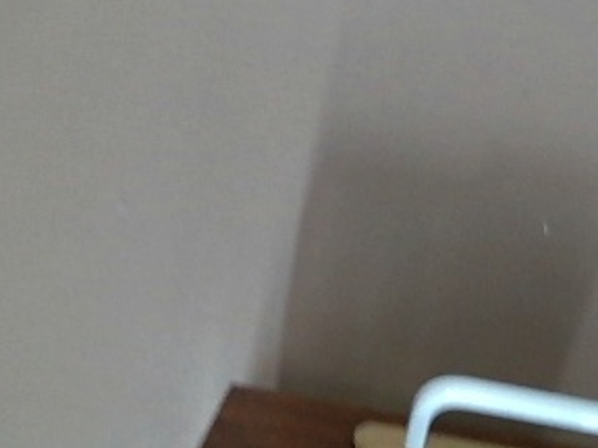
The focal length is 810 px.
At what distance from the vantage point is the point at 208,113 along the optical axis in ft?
1.457

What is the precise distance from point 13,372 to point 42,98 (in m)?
0.164

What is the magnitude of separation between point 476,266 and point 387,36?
135 millimetres

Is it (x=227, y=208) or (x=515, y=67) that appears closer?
(x=515, y=67)

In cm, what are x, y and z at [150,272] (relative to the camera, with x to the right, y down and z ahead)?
(-8.3, 2.8, 47.3)

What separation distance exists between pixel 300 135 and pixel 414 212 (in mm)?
75

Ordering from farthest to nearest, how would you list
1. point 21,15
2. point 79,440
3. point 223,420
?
point 79,440 > point 21,15 > point 223,420

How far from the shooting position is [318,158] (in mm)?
442

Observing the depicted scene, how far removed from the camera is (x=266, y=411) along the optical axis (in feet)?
1.116

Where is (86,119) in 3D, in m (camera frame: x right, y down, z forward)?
(-0.112, -0.056, 0.454)

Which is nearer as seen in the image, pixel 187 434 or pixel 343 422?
pixel 343 422

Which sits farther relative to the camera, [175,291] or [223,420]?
[175,291]

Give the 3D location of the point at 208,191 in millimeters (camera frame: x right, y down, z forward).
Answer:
(-48, -17, 456)

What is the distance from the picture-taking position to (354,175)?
442 millimetres

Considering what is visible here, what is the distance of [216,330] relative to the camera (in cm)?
47.7

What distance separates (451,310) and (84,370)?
0.720 ft

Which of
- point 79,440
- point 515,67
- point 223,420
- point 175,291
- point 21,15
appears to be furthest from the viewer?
point 79,440

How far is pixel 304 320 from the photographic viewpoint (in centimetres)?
46.9

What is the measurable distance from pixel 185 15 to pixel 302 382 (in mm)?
215

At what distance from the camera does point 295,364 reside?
47.6 centimetres

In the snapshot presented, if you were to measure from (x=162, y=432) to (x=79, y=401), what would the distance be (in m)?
0.052

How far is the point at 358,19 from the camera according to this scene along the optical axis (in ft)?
1.378

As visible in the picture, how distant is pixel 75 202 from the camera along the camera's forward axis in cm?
46.8
